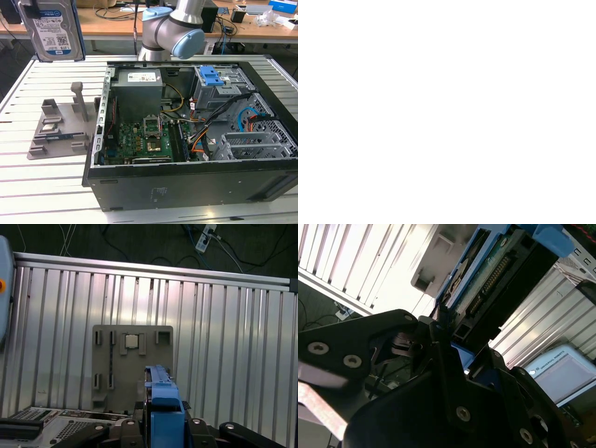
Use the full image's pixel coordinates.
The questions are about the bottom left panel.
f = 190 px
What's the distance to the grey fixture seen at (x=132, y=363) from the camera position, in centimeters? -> about 47.1 centimeters
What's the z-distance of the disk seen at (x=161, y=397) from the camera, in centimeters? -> about 11.8 centimeters
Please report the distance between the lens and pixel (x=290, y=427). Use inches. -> about 19.1 inches
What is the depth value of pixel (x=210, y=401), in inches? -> about 19.0 inches
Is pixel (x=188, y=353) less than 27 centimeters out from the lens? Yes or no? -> no
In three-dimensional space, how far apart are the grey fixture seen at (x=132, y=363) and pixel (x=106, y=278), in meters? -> about 0.236 meters
